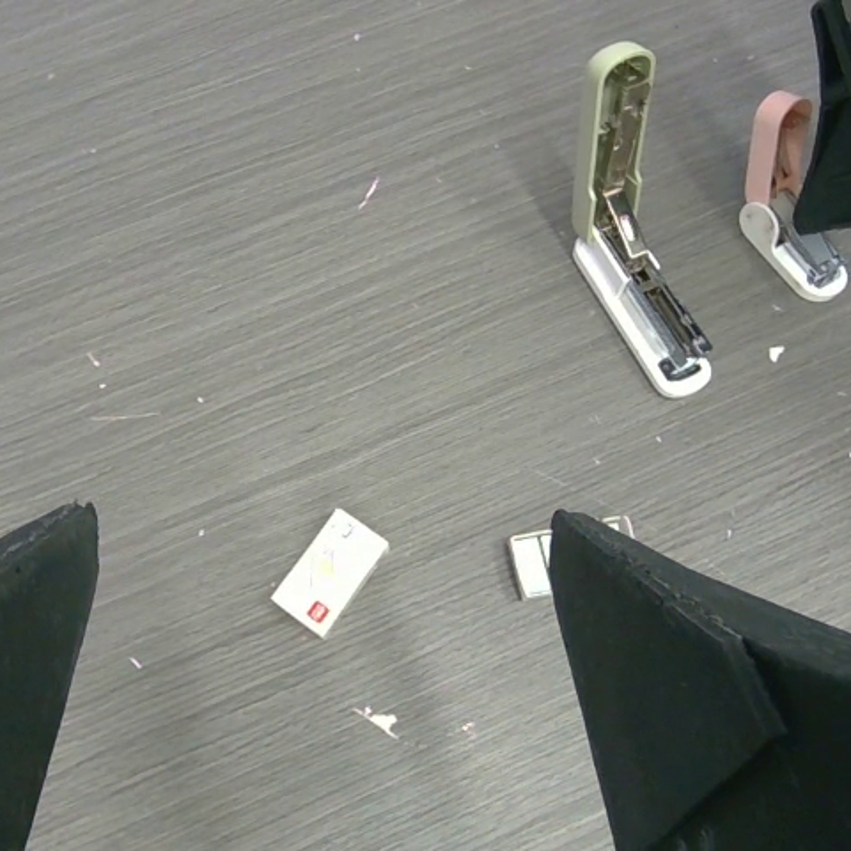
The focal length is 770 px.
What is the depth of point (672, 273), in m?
0.423
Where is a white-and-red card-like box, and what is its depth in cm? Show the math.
Position in the image: (321, 584)
Endpoints: (297, 617), (365, 525)
Apparent size = sqrt((365 - 297)**2 + (617 - 525)**2) = 114 px
Actual size ~ 5.4 cm
Distance = focal length * actual size / apparent size = 770 * 5.4 / 114 = 36.5 cm
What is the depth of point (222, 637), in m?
0.371
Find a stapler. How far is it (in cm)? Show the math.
Position in the image: (665, 341)
Endpoints: (595, 56), (659, 390)
Apparent size = sqrt((659 - 595)**2 + (390 - 56)**2) = 340 px
Actual size ~ 16.5 cm
Distance = focal length * actual size / apparent size = 770 * 16.5 / 340 = 37.4 cm
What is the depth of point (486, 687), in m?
0.356
